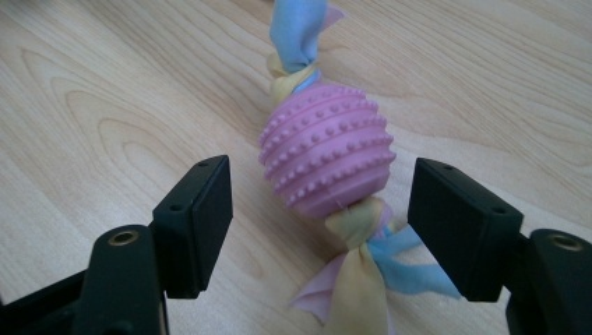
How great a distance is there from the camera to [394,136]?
168 millimetres

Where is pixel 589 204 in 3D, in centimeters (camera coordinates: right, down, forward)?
(15.2, 1.9, 15.6)

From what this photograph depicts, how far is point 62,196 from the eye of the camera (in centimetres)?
15.8

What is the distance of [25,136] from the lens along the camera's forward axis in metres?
0.169

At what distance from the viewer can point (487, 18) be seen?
193 millimetres

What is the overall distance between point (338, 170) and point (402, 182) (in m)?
0.077

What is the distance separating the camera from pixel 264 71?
181mm

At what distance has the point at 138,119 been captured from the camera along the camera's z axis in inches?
6.75

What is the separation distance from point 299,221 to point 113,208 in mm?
96

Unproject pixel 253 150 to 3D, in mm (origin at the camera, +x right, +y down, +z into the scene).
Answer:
(-23, -9, 165)

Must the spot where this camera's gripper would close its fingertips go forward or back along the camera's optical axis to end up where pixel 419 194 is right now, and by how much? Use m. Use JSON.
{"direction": "back", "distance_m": 0.019}

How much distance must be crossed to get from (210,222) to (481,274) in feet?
0.221

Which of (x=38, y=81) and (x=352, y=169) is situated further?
(x=38, y=81)

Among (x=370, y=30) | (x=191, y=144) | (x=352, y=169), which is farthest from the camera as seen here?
(x=370, y=30)

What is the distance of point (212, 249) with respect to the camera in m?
0.080

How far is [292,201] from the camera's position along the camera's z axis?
0.312ft

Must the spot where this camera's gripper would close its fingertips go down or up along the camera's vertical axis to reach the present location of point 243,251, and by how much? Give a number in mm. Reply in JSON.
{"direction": "down", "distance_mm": 35}

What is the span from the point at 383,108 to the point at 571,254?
123mm

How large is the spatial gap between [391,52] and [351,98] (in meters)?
0.109

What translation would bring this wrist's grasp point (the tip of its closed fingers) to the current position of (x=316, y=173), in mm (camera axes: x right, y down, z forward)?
(-2, -4, -11)

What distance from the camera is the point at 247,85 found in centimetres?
17.8

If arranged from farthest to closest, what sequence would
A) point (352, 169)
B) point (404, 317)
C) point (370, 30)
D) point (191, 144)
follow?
point (370, 30), point (191, 144), point (404, 317), point (352, 169)

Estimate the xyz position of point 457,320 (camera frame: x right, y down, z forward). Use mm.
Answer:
(75, 71, 139)

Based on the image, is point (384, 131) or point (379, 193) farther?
point (379, 193)

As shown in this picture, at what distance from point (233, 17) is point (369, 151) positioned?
0.495 ft

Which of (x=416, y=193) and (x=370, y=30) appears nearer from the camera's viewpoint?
(x=416, y=193)

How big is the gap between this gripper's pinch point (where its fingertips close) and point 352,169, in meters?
0.023
